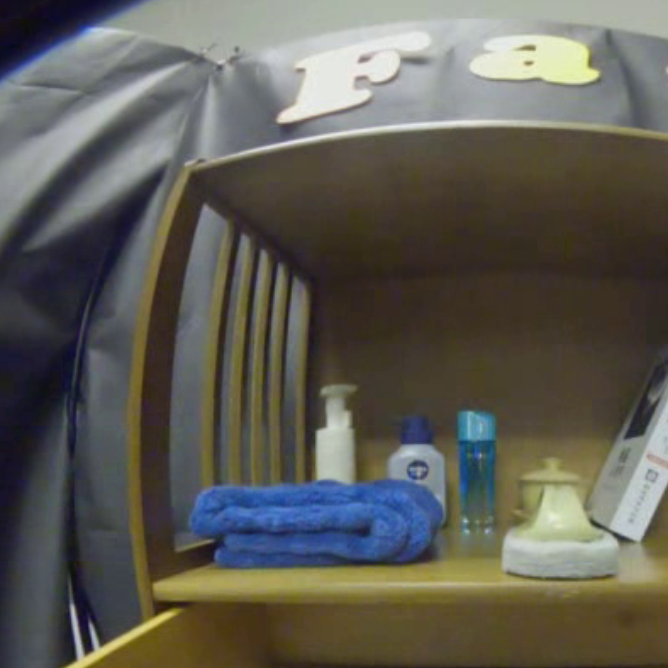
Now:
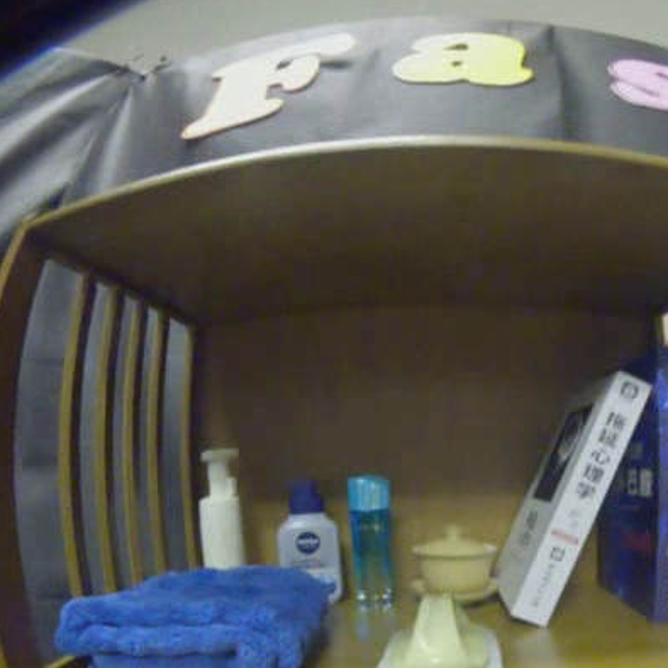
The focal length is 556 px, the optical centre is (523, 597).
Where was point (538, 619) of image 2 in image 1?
[633, 535]
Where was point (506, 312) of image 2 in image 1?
[596, 281]
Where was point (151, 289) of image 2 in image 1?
[282, 242]
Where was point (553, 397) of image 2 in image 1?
[641, 355]
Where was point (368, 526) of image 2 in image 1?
[475, 455]
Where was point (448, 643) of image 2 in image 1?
[572, 513]
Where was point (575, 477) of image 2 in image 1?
[666, 410]
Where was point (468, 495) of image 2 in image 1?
[562, 439]
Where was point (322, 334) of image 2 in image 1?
[431, 295]
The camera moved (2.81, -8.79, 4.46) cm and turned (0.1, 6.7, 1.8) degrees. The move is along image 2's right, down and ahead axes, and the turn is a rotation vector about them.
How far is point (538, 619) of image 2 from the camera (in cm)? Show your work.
In image 1: (633, 535)
Lens distortion: too large to triangulate
Depth ≈ 47.1 cm
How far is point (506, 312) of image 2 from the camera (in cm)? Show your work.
In image 1: (596, 281)
Lens distortion: too large to triangulate
Depth ≈ 55.6 cm
